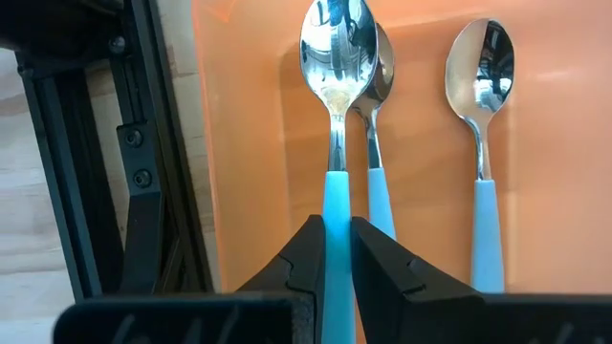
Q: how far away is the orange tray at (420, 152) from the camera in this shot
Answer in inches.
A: I'd say 6.0 in.
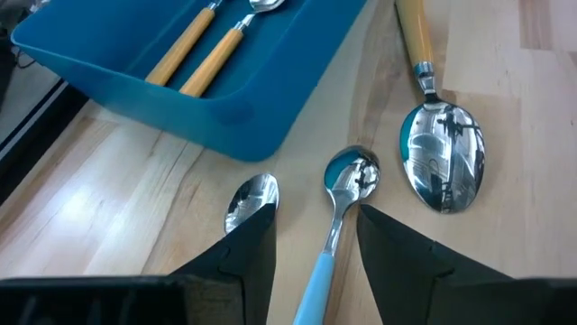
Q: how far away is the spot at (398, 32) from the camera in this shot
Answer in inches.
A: I'd say 8.7 in.
